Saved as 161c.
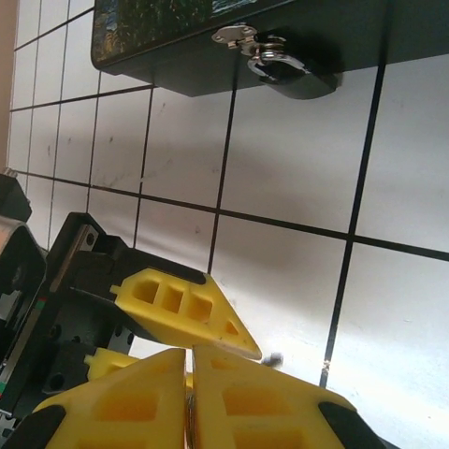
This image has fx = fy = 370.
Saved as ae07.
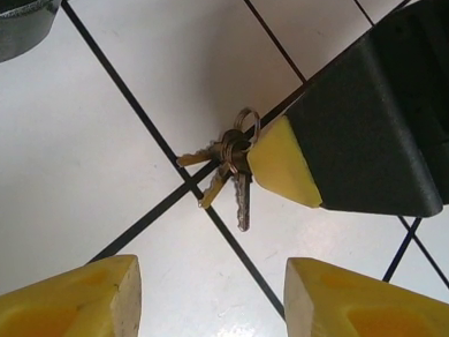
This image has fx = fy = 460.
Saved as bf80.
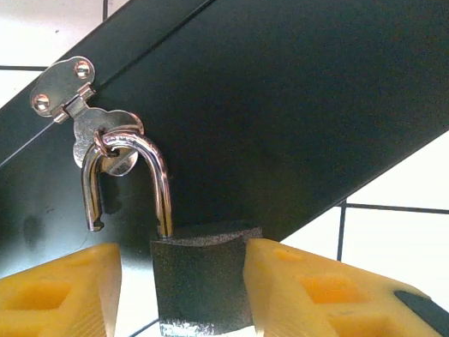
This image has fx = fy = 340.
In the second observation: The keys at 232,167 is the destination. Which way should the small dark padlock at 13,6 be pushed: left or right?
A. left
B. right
B. right
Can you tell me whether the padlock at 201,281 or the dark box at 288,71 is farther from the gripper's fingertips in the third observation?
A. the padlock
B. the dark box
B. the dark box
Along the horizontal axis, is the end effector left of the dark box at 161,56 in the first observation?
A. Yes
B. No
B. No
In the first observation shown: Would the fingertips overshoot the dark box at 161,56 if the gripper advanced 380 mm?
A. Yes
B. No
A. Yes
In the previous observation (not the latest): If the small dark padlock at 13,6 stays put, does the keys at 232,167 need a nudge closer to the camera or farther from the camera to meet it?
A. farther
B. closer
B. closer
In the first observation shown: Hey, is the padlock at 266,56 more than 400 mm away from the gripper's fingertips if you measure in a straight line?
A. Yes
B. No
B. No
